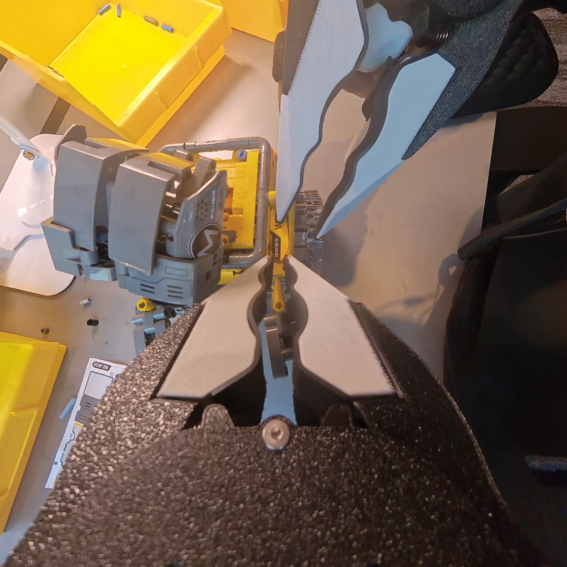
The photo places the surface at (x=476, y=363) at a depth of 7.0 in.
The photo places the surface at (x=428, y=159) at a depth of 10.6 in.
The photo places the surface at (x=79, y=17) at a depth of 15.1 in.
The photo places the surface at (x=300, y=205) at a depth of 7.4 in.
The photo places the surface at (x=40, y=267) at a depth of 11.9 in.
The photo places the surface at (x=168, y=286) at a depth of 4.5 in.
